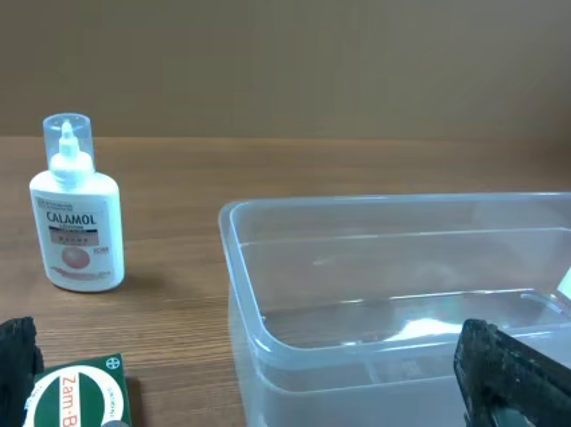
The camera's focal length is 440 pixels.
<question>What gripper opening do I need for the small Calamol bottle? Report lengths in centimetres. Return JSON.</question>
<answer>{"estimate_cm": 6}</answer>
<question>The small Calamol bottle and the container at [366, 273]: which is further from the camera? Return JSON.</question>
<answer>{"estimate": "container"}</answer>
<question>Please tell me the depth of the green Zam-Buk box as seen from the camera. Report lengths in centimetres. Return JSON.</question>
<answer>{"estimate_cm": 24}</answer>
